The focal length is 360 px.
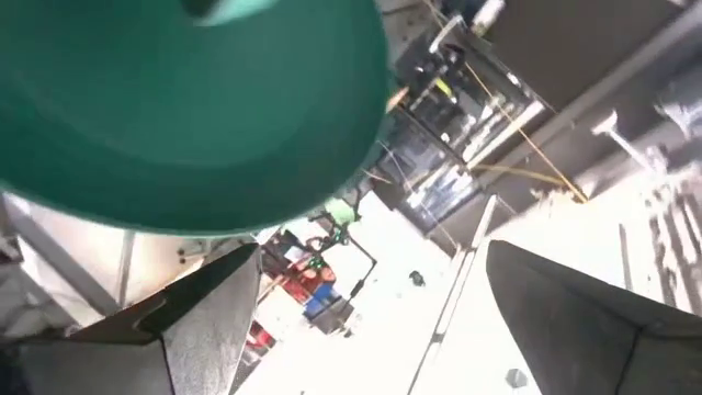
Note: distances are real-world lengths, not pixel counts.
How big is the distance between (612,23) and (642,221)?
1832 mm

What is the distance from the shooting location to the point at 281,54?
0.655 ft

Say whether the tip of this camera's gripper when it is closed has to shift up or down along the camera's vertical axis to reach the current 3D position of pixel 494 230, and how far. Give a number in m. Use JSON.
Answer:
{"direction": "down", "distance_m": 0.450}

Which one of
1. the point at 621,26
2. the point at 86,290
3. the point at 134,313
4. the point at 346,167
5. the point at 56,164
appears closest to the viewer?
the point at 134,313

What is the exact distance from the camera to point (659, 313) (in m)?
0.064

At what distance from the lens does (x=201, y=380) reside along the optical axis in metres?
0.074

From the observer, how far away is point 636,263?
2.600m

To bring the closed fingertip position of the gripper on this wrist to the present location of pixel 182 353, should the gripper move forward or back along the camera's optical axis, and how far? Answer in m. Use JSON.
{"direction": "back", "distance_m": 0.042}

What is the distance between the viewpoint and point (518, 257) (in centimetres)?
9.2

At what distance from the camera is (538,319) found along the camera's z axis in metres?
0.084

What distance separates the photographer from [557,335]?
7.7 cm

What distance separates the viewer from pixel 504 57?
354.1 centimetres

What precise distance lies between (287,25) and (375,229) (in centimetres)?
439.4

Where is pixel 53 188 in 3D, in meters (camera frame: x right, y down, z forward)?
(-0.102, -0.002, 0.122)

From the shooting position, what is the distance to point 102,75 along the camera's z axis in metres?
0.148

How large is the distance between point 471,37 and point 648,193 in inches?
81.16

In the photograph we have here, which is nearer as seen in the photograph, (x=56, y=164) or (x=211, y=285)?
(x=211, y=285)

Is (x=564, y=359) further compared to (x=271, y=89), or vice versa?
(x=271, y=89)

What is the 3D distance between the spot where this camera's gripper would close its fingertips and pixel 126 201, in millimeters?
100

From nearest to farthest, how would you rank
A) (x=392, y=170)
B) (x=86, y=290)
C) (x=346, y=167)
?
(x=346, y=167) → (x=86, y=290) → (x=392, y=170)

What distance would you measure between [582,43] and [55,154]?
4.226m

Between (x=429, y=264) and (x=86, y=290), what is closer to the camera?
(x=86, y=290)

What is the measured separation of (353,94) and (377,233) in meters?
4.399

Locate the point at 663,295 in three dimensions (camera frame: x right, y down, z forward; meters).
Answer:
(2.033, 0.663, 2.286)

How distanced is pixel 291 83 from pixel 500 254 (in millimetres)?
148

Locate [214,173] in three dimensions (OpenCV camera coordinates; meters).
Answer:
(-0.062, -0.009, 0.164)

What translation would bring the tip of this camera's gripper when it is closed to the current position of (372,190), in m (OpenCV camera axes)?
(0.271, -0.055, 4.215)
